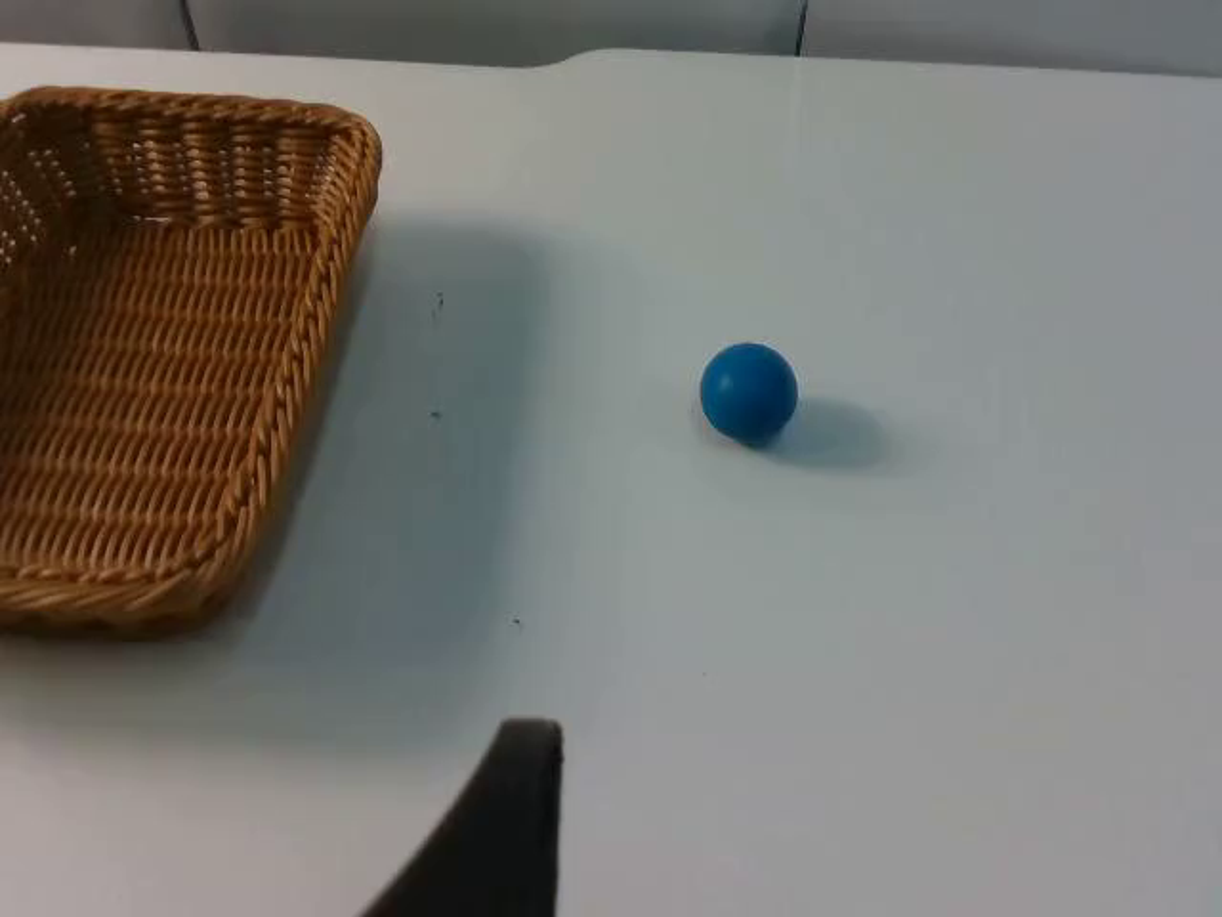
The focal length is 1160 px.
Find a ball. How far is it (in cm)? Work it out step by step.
Position in the image: (745, 392)
Endpoints: (703, 369), (794, 414)
Apparent span = √((794 - 703)² + (414 - 369)²) = 102 px
True span ≈ 4.3 cm
Depth = focal length · true span / apparent span = 1160 · 4.3 / 102 = 48.9 cm
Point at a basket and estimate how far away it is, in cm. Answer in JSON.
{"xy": [302, 392], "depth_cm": 44.4}
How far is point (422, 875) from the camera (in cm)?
8.4
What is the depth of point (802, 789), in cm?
40.5
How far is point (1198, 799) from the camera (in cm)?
40.6
